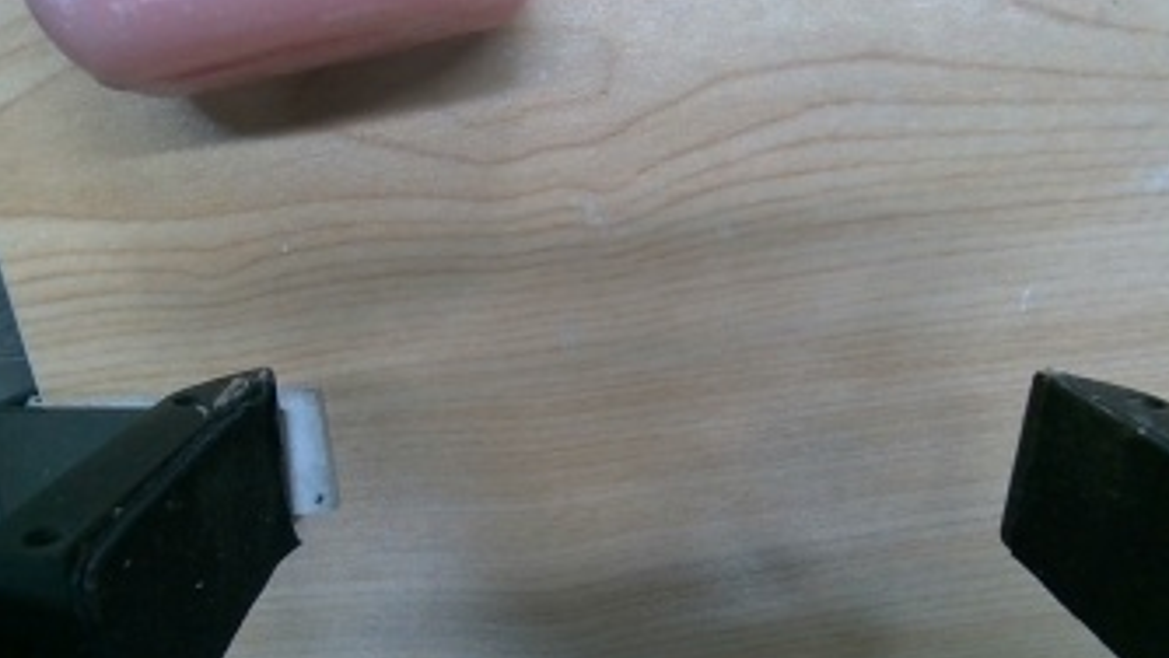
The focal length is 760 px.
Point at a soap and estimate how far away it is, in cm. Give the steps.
Location: (271, 22)
Edge pixels: (47, 31), (477, 31)
Size in the image = 477 - 47 = 430 px
Actual size ≈ 4.5 cm
Depth = focal length × actual size / size in the image = 760 × 4.5 / 430 = 8.0 cm
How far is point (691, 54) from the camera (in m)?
0.104
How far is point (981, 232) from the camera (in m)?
0.111
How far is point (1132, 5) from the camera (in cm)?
10.3
